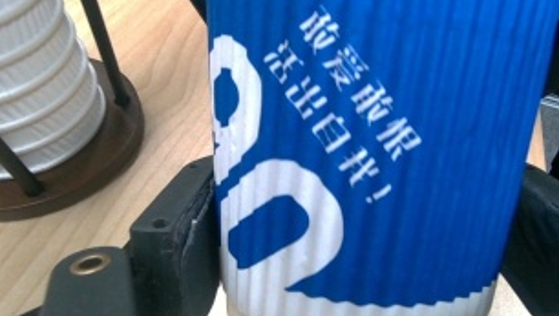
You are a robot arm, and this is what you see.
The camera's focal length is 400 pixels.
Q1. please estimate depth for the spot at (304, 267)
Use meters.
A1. That's 0.060 m.

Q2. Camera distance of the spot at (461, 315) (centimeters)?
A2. 6.2 cm or so.

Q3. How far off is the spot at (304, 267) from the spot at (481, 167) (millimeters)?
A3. About 30 mm, straight-line.

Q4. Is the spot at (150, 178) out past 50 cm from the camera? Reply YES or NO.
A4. NO

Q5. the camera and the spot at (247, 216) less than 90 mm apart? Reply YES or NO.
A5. YES

